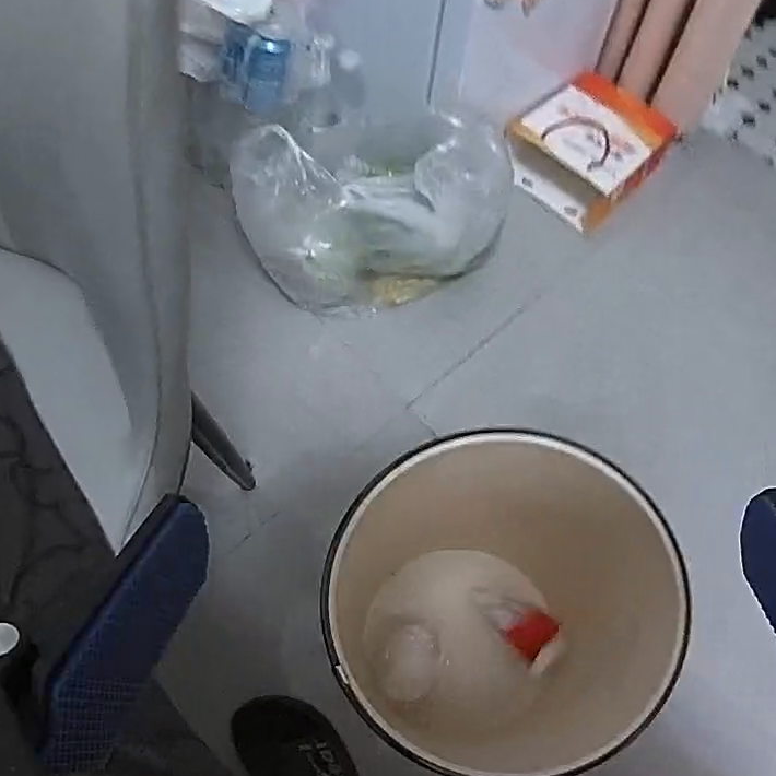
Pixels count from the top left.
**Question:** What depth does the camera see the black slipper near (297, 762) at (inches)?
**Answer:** Looks like 22.9 in.

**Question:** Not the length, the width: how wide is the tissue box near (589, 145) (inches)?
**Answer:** Best guess: 9.0 in.

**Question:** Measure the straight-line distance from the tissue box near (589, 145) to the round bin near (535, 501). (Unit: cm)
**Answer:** Around 73.4 cm, point to point.

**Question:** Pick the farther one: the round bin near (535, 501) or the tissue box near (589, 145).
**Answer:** Probably the tissue box.

